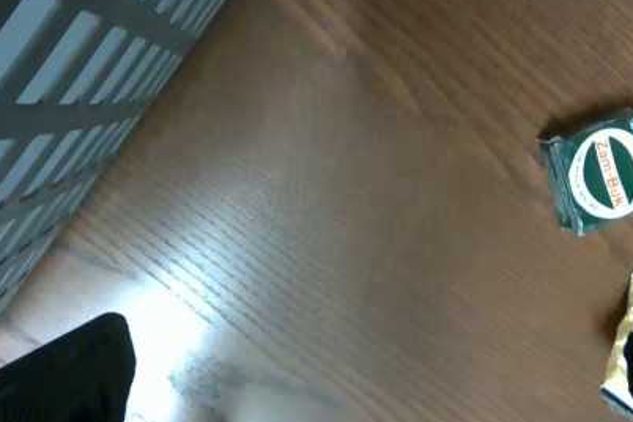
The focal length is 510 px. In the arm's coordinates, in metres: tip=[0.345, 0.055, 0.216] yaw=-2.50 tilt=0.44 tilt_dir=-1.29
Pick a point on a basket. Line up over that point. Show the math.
Basket: pixel (27, 37)
Spot straight below the gripper: (314, 201)
Error right in the picture ≈ -0.075 m
Error up in the picture ≈ 0.061 m
Picture right, in the arm's axes = (cos(yaw), sin(yaw)) = (cos(-2.50), sin(-2.50)) = (-0.801, -0.598)
Picture up, in the arm's axes = (-sin(yaw), cos(yaw)) = (0.598, -0.801)
Move = error right · picture right + error up · picture up = -0.075 · (-0.801, -0.598) + 0.061 · (0.598, -0.801) = (0.097, -0.004) m
New position = tip + move = (0.345, 0.055) + (0.097, -0.004) = (0.442, 0.051) m
Distance to move = √(0.097² + (-0.004)²) = 0.097 m
Lined up before the move (within 0.02 m)? 0.097 ≥ 0.02, so no
